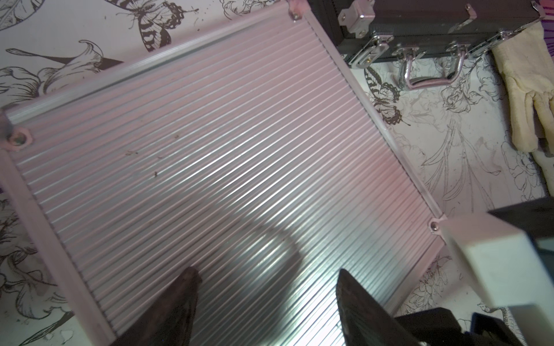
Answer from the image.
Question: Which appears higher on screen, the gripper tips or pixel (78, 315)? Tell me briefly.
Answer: The gripper tips are higher in the image.

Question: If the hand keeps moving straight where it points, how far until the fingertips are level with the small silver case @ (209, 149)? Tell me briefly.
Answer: Around 5.1 cm forward.

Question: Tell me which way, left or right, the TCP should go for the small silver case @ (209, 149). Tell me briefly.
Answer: The small silver case @ (209, 149)? left.

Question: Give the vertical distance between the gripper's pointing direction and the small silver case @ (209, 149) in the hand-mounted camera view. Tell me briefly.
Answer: Approximately 4.4 cm up.

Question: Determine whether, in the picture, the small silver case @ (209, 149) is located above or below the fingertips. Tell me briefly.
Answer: The small silver case @ (209, 149) appears above the fingertips in the picture.

